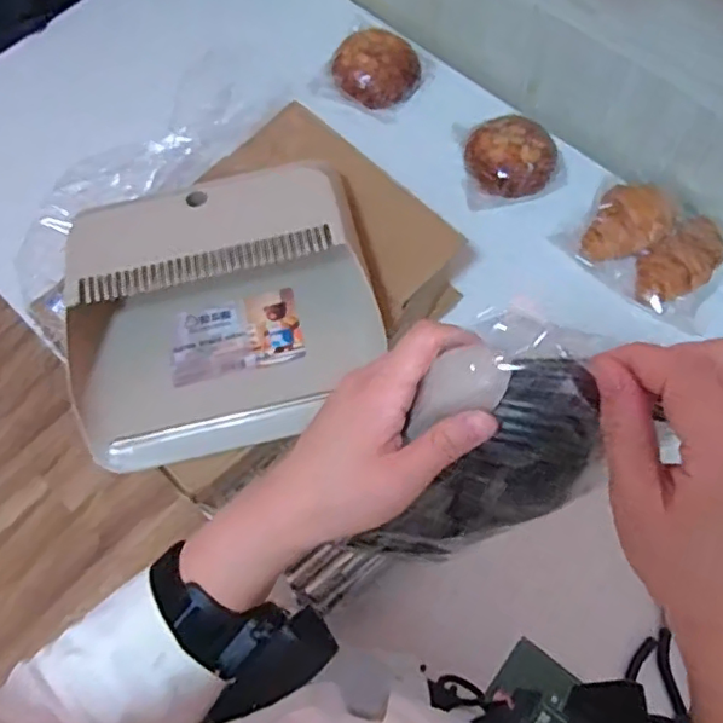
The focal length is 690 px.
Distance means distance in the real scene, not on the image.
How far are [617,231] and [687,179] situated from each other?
0.10 metres

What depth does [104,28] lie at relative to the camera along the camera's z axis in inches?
38.46

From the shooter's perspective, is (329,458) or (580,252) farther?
(580,252)

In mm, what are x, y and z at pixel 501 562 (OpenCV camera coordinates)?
(127, 184, 631)

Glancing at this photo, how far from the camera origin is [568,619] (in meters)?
0.61

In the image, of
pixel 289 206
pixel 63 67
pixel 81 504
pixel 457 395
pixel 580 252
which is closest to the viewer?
pixel 457 395

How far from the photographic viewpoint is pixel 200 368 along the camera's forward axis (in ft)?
2.05

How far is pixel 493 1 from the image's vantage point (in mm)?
787

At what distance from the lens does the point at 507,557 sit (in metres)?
0.63

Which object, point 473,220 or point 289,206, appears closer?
point 289,206

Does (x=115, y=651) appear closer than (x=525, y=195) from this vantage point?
Yes

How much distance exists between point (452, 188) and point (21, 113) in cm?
60.5

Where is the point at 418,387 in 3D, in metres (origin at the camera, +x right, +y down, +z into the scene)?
(0.028, 0.013, 0.337)

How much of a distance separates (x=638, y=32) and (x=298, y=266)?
0.41m

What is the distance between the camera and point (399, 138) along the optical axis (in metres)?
0.85

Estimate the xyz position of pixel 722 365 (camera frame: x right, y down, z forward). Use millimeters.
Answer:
(136, 2, 261)

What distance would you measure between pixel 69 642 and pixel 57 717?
34 mm

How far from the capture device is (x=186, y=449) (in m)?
0.61

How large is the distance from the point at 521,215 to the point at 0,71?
719 millimetres

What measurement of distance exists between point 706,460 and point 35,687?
0.32 meters

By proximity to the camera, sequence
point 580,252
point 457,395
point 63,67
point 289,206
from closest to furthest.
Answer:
point 457,395 → point 289,206 → point 580,252 → point 63,67

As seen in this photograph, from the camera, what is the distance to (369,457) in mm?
320

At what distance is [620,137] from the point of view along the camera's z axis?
2.558 feet
